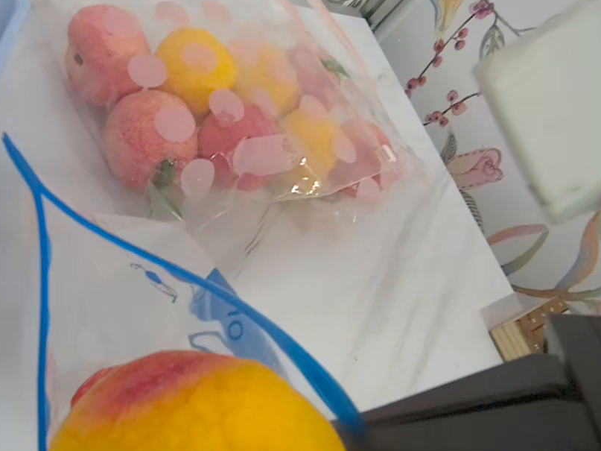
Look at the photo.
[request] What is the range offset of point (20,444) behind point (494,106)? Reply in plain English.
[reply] Estimated 13.2 cm.
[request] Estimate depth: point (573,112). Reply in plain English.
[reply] Roughly 8.6 cm.
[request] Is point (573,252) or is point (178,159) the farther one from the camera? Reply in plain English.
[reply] Point (573,252) is the more distant one.
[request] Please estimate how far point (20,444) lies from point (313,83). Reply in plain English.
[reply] Estimated: 32.9 cm.
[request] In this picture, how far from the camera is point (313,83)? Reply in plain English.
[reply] Somewhere near 42.9 cm.
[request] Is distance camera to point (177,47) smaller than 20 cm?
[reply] no
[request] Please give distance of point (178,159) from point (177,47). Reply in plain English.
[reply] 7.9 cm or so.
